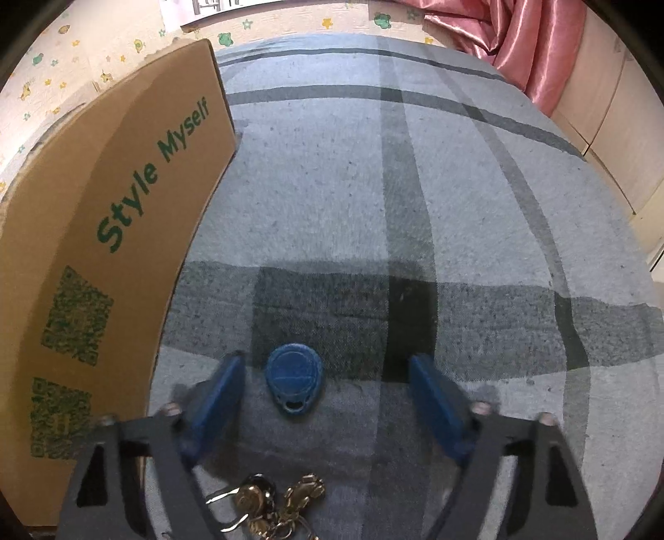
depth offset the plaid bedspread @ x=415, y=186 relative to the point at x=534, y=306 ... 4.7 cm.
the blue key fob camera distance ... 10.8 cm.
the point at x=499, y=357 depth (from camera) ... 10.6 cm.
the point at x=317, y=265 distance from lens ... 13.6 cm.
